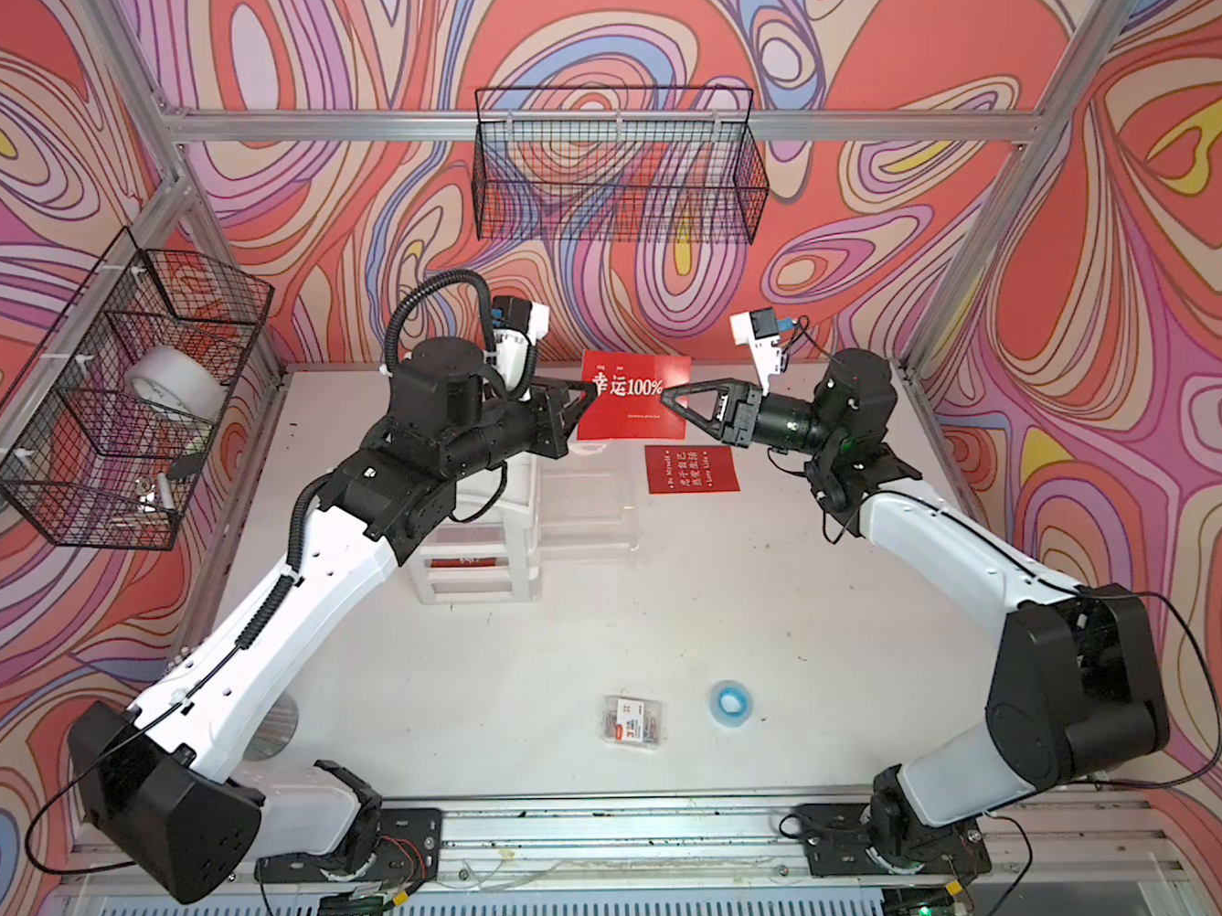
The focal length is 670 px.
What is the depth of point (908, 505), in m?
0.590
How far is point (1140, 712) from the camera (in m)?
0.457
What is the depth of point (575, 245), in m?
1.091
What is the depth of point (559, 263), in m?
1.113
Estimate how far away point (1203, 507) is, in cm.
69.7
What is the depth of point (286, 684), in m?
0.450
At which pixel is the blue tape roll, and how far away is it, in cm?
(732, 702), 84.6 cm
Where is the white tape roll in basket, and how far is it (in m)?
(159, 374), 0.767 m
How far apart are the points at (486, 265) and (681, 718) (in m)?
0.743
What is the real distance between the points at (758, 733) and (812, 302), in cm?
71.7
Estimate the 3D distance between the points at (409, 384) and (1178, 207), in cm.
84.4
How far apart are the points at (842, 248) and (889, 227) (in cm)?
7.4
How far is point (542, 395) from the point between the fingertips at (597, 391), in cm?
11.1
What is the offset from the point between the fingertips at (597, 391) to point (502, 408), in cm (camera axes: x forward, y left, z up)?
-8.9, 8.9, -2.0
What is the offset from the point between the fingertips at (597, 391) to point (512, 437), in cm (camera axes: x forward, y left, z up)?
-9.4, 8.0, -4.6
